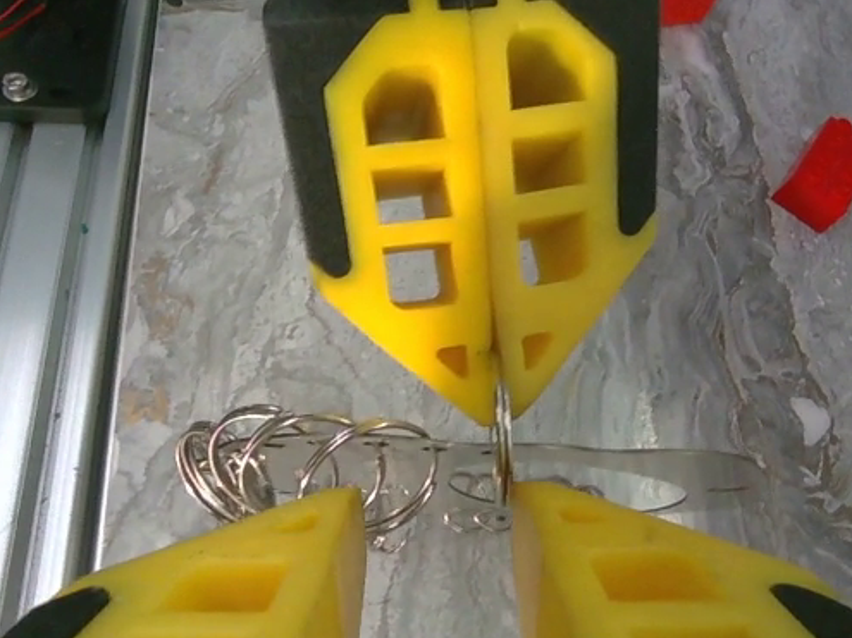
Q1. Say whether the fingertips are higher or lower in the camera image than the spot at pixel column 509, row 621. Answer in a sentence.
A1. The fingertips are higher in the camera image.

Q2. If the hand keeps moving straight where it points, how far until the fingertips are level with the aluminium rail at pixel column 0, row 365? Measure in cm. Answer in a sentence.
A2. The aluminium rail at pixel column 0, row 365 is 13.9 cm ahead.

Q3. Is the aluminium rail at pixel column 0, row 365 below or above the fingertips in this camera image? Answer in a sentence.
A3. In the camera image, the aluminium rail at pixel column 0, row 365 is above the fingertips.

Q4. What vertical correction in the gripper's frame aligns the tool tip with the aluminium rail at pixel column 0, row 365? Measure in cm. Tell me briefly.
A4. You'd move 6.9 cm down.

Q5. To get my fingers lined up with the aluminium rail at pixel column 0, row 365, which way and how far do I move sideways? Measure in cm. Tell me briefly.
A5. From here, 16.1 cm to the left.

